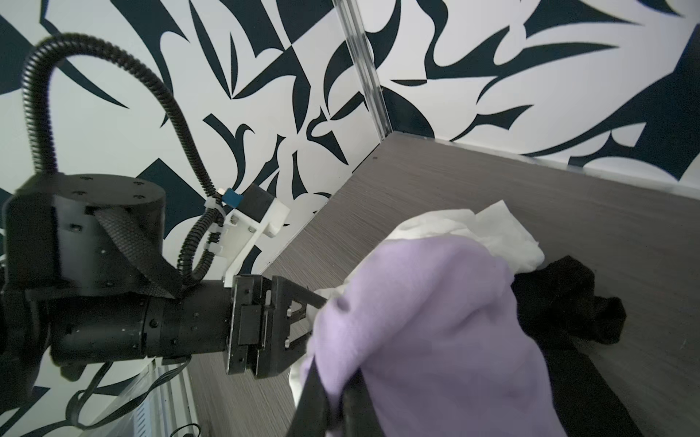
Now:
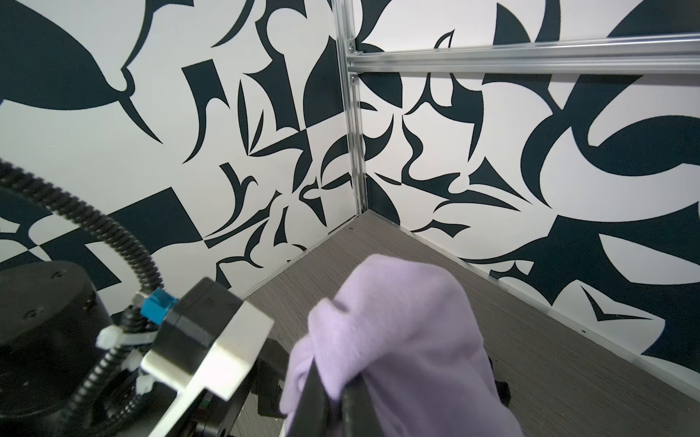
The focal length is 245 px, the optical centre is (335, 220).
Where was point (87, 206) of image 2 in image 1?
moved
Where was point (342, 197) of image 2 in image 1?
[358, 125]
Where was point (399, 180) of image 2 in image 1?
[424, 77]
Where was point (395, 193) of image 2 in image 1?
[421, 97]
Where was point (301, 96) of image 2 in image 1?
[273, 2]
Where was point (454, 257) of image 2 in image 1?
[513, 155]
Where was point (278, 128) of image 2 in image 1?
[257, 53]
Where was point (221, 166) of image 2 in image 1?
[205, 120]
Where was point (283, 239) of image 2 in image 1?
[303, 190]
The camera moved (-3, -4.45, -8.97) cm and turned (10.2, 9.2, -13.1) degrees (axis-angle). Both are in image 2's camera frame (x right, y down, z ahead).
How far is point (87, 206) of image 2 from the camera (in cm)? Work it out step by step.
Match in image 1: it moved, so can't triangulate
Depth ≈ 10.8 cm
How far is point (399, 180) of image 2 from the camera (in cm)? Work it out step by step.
Match in image 1: (424, 77)
Lens distortion: small, but non-square pixels can throw off triangulation
Depth ≈ 68.0 cm
